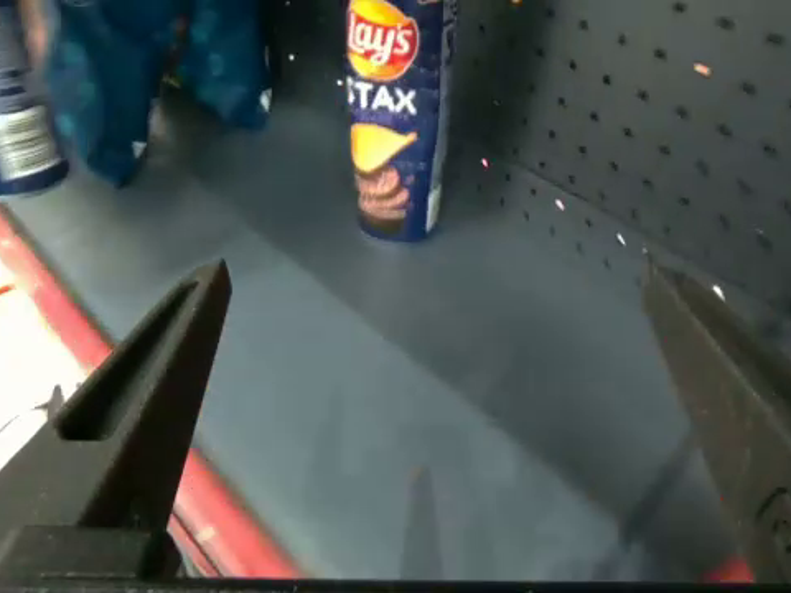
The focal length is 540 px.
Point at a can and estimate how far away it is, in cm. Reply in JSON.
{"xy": [401, 30], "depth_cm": 29.9}
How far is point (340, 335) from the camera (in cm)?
36.2
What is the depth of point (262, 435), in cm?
31.5
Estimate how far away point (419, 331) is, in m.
0.365
